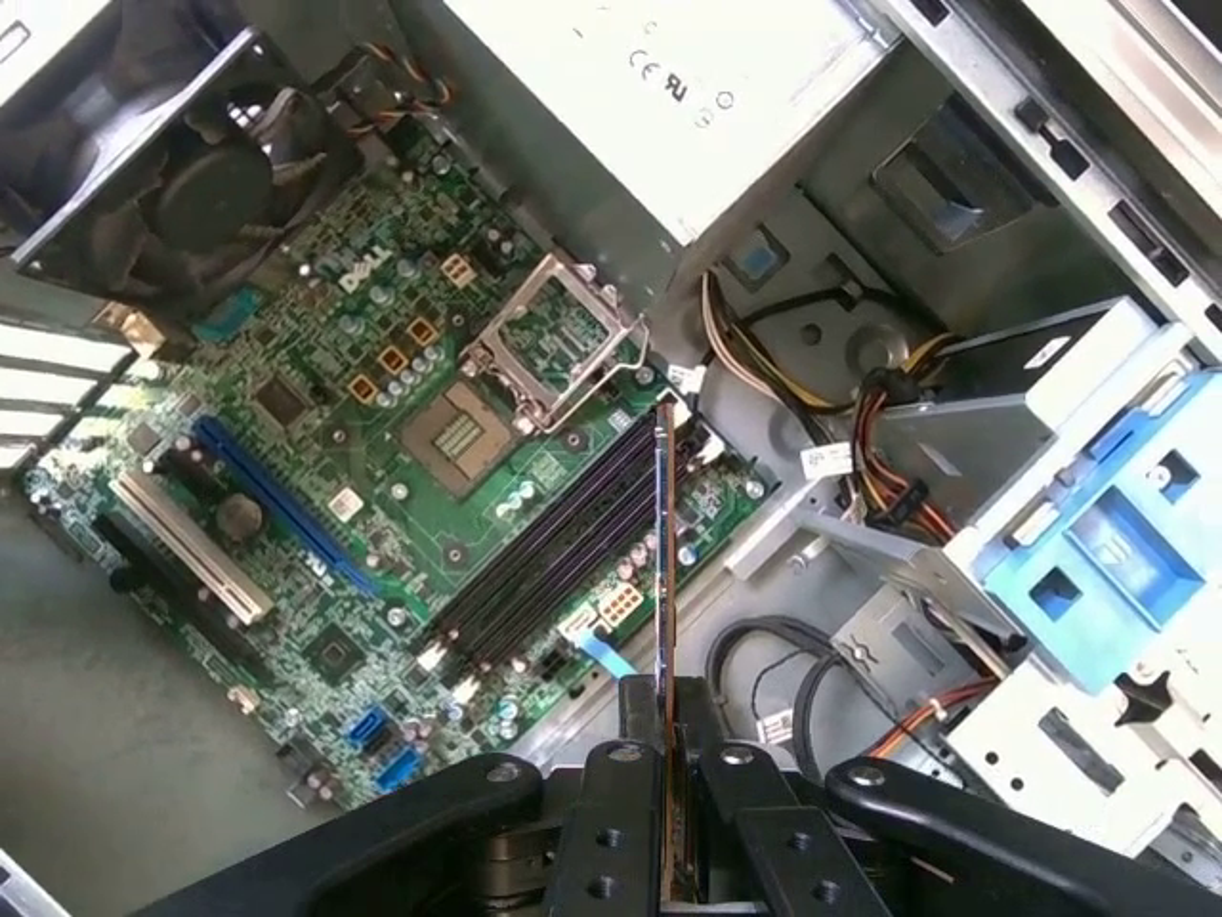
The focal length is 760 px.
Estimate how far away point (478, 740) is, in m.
0.348
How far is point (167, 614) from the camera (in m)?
0.342
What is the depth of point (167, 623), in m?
0.342
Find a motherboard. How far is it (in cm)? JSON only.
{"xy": [379, 501], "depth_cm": 34.3}
